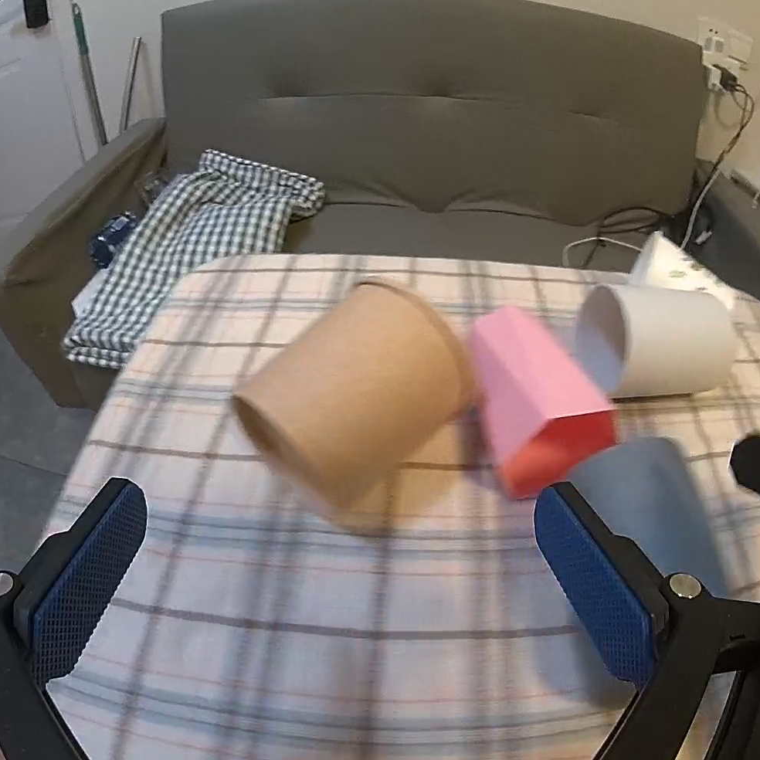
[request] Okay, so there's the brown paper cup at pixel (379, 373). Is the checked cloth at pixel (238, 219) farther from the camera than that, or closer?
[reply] Farther.
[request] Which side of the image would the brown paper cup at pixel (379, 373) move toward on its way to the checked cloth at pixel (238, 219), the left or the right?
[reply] Left.
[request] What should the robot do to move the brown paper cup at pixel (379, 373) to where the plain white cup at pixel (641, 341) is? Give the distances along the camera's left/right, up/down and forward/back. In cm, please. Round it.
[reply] Right: 15 centimeters, up: 1 centimeter and forward: 3 centimeters.
